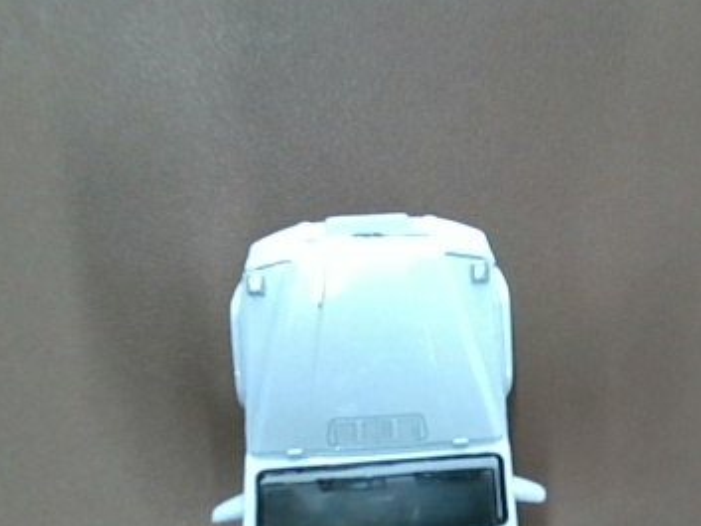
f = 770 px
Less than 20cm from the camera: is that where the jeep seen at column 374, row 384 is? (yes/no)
Yes.
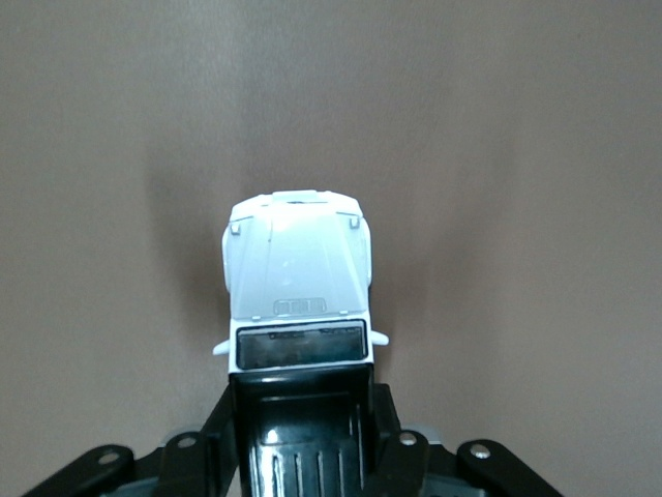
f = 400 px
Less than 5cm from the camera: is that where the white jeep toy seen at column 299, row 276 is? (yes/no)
No.
